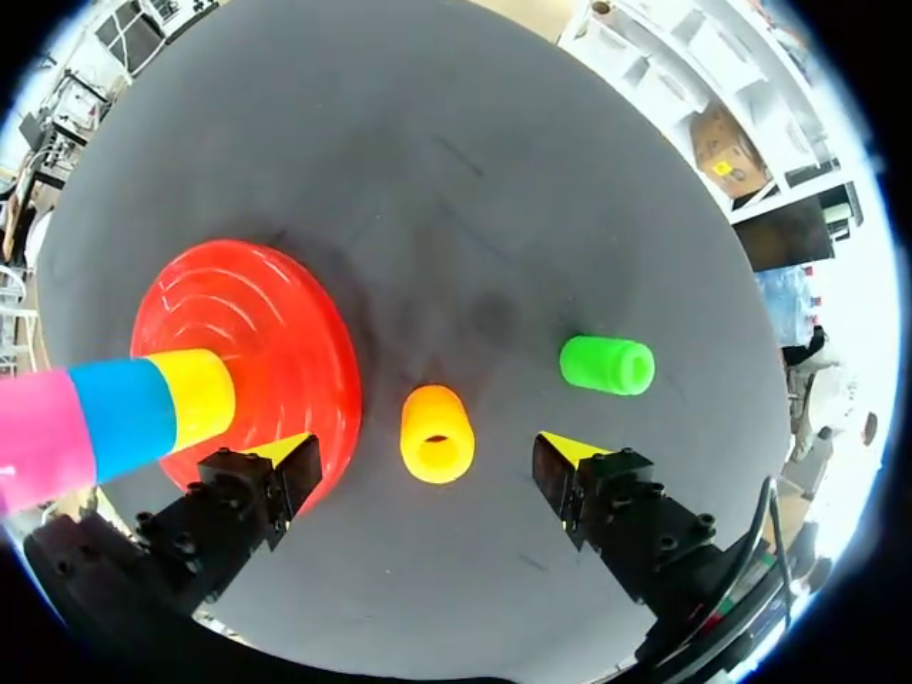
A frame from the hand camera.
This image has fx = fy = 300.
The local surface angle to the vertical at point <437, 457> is 63 deg.
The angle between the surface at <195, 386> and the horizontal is 77 deg.
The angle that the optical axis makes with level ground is 84 deg.
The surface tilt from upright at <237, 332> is 87 deg.
